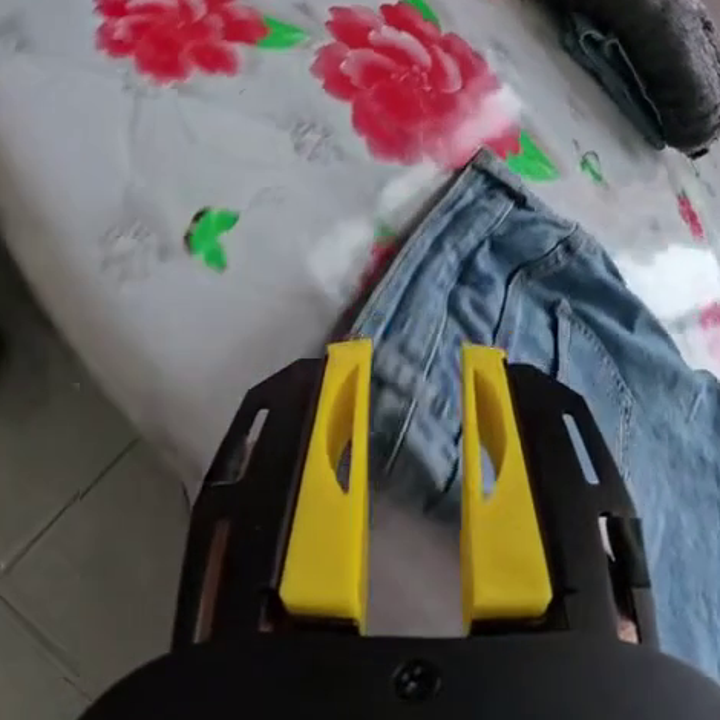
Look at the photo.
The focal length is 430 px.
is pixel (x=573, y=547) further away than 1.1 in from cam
Yes.
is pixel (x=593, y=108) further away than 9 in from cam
Yes.
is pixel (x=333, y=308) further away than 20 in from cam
No.
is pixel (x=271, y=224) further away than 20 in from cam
No.
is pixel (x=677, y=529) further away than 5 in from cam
Yes.
